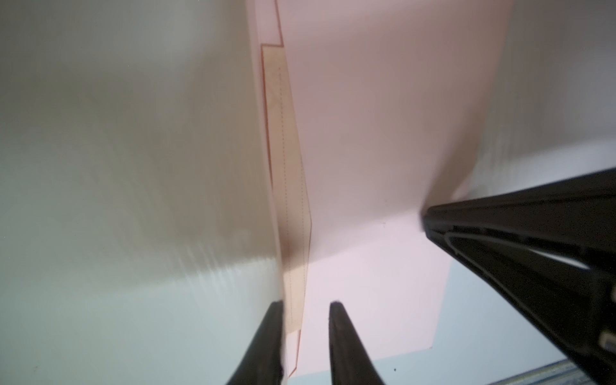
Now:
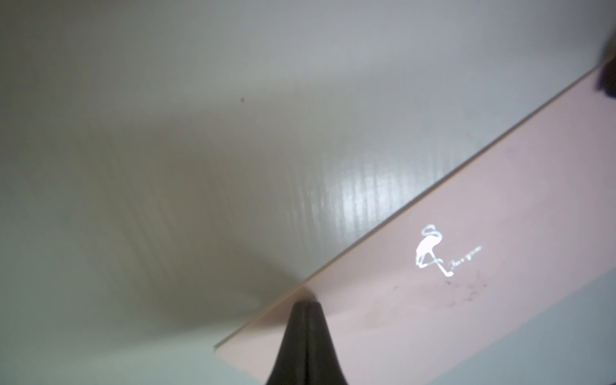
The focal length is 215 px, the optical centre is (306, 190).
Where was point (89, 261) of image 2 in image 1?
[139, 227]
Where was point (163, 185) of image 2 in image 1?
[200, 169]
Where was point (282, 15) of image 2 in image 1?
[294, 50]
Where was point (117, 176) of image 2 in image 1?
[168, 161]
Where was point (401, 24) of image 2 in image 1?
[377, 58]
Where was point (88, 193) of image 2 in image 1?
[145, 173]
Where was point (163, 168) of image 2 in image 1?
[201, 156]
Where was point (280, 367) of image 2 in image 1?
on the gripper
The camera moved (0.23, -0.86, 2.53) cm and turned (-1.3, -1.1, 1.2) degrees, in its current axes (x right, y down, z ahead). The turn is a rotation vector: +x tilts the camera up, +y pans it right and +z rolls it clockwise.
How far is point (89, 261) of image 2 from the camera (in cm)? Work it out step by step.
Match in image 1: (139, 227)
Lens distortion: small
Without the rotation = (139, 227) rotated by (1.3, 1.1, -1.2) degrees = (147, 225)
Disparity in x = 147 − 89 = 58 px
Pixels from centre = 147 − 306 = -159 px
Depth = (focal length × move right − pixels from centre × move ahead) / disparity = (215 × 0.23 − (-159) × 2.53) / 58 = (49.45 − (-402.27)) / 58 = 451.72 / 58 = 7.8 cm
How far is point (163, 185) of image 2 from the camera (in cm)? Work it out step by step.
Match in image 1: (200, 169)
Lens distortion: small
Without the rotation = (200, 169) rotated by (1.3, 1.1, -1.2) degrees = (204, 166)
Disparity in x = 204 − 163 = 41 px
Pixels from centre = 204 − 306 = -102 px
Depth = (focal length × move right − pixels from centre × move ahead) / disparity = (215 × 0.23 − (-102) × 2.53) / 41 = (49.45 − (-258.06)) / 41 = 307.51 / 41 = 7.5 cm
